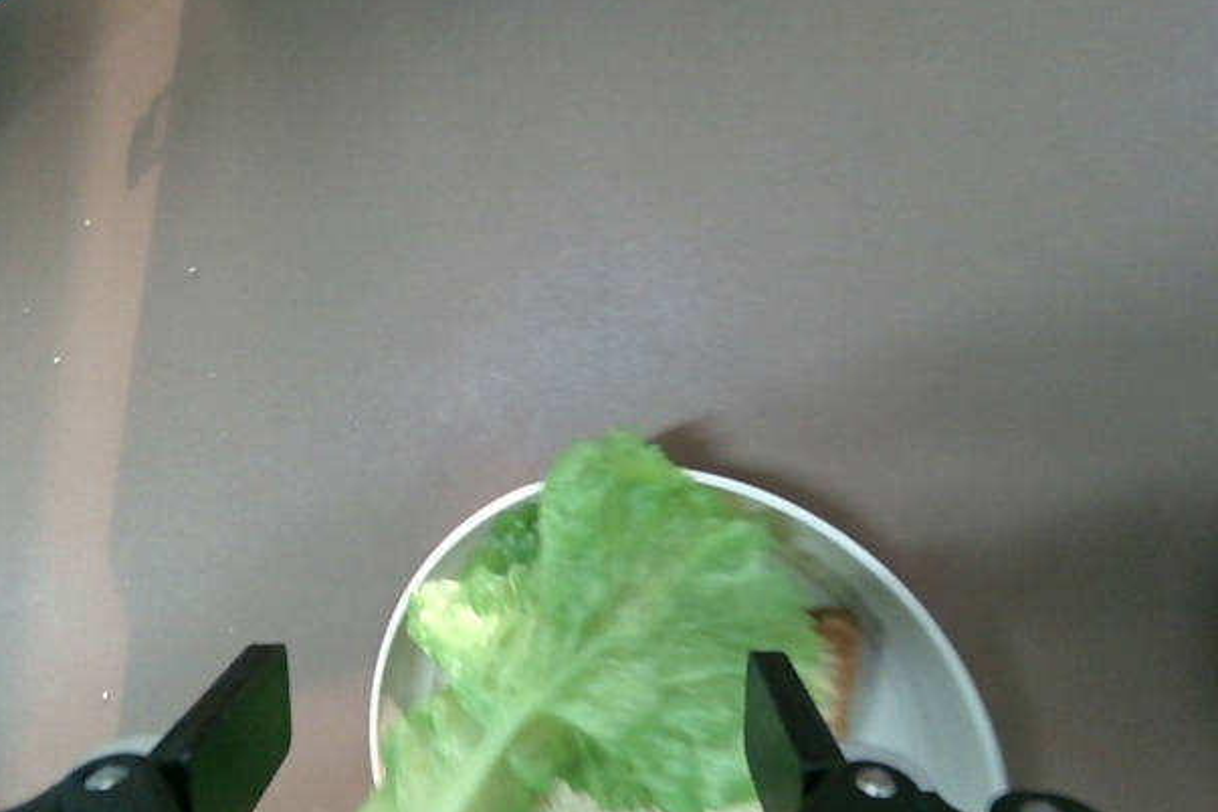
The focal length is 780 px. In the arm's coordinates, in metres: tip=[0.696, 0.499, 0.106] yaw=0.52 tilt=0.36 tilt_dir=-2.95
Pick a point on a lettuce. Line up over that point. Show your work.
Lettuce: at (592, 641)
Spot straight below the gripper: (609, 591)
Error right in the picture ~ -0.005 m
Error up in the picture ~ -0.015 m
Picture right, in the arm's axes = (cos(yaw), sin(yaw)) = (cos(0.52), sin(0.52)) = (0.868, 0.497)
Picture up, in the arm's axes = (-sin(yaw), cos(yaw)) = (-0.497, 0.868)
Move = error right * picture right + error up * picture up = -0.005 * (0.868, 0.497) + (-0.015) * (-0.497, 0.868) = (0.003, -0.016) m
Goal = tip + move = (0.696, 0.499) + (0.003, -0.016) = (0.699, 0.483) m
Distance to move = sqrt(0.003**2 + (-0.016)**2) = 0.016 m
Already lined up (within 0.02 m)? 0.016 < 0.02, so yes
